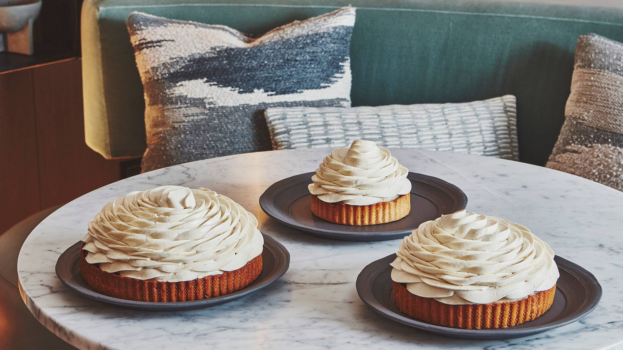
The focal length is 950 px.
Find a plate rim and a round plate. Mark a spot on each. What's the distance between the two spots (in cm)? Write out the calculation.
Plate rim: at (489, 332), depth ≈ 98.6 cm
Round plate: at (558, 316), depth ≈ 103.3 cm
Offset in the image plane ≈ 8.4 cm
Depth offset = 103.3 − 98.6 = 4.7 cm
Straight-line distance = √(offset in the image plane² + depth offset²) = √(8.4² + 4.7²) = 9.6 cm
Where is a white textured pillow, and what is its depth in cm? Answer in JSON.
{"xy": [403, 126], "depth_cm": 204.4}
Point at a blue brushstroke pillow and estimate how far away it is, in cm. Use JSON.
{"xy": [234, 81], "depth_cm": 209.0}
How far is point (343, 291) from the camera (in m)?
1.127
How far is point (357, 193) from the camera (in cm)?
126.6
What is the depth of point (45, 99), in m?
2.614
